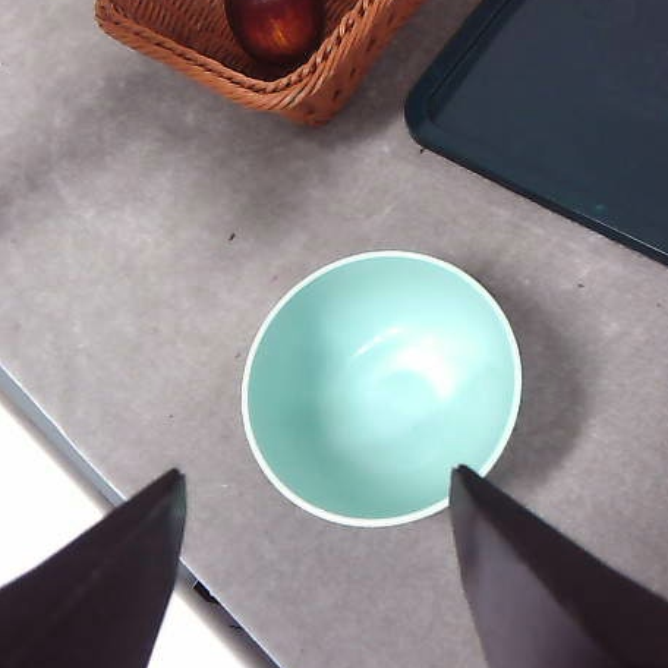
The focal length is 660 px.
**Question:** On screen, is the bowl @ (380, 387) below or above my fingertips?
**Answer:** The bowl @ (380, 387) appears above the fingertips in the image.

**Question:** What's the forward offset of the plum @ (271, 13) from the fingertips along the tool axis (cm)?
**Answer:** 31.3 cm forward.

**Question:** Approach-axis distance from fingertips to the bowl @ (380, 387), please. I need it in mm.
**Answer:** The bowl @ (380, 387) is 198 mm ahead.

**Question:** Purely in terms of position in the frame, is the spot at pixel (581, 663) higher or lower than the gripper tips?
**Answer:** The spot at pixel (581, 663) is lower in the frame.

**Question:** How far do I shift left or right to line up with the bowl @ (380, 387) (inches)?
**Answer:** Looks like 1.3 in to the right.

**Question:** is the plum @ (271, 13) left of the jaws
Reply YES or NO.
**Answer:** YES

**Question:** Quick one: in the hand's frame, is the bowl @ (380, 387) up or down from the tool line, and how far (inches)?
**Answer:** Move the gripper 3.0 in down.

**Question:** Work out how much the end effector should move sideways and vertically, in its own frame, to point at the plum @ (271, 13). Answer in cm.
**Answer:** It's 2.5 cm to the left and 10.4 cm up.

